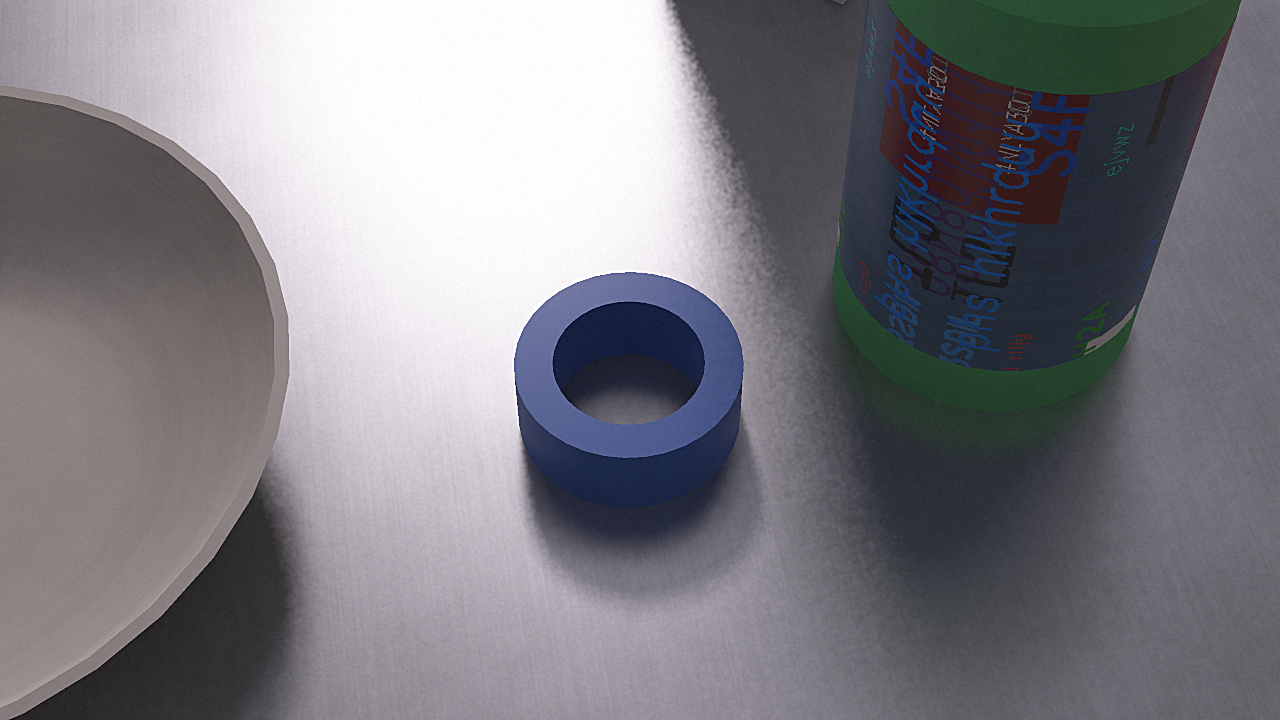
From the camera's viewpoint, the closer of pixel (x=1039, y=677) and pixel (x=1256, y=203) is pixel (x=1039, y=677).
From where the picture was taken, pixel (x=936, y=128) is about 36.1 centimeters away.
Pixel (x=1213, y=125) is at a depth of 47.1 centimeters.
Relative to the camera, pixel (x=185, y=433) sits at a depth of 40.5 centimeters.
A straight line from pixel (x=936, y=128) to pixel (x=1039, y=677) would be 11.1 centimeters long.
In this image, the depth of pixel (x=395, y=69) is roughly 48.3 centimeters.
From the look of it, pixel (x=110, y=6) is 49.6 centimeters from the camera.
The segment joining pixel (x=1256, y=203) and pixel (x=110, y=6) has a length of 28.9 centimeters.
